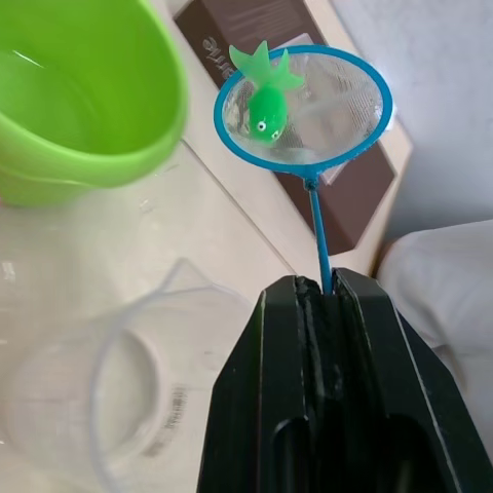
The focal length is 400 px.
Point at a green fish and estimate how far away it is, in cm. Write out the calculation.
Pixel: (267, 105)
Edge pixels: (252, 94), (303, 81)
Size in the image = sqrt((303 - 252)^2 + (94 - 81)^2) = 53 px
Real size: about 2.2 cm
Depth = focal length * real size / size in the image = 400 * 2.2 / 53 = 16.6 cm
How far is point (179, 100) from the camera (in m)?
0.198
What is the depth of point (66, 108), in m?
0.236
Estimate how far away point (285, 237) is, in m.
0.383
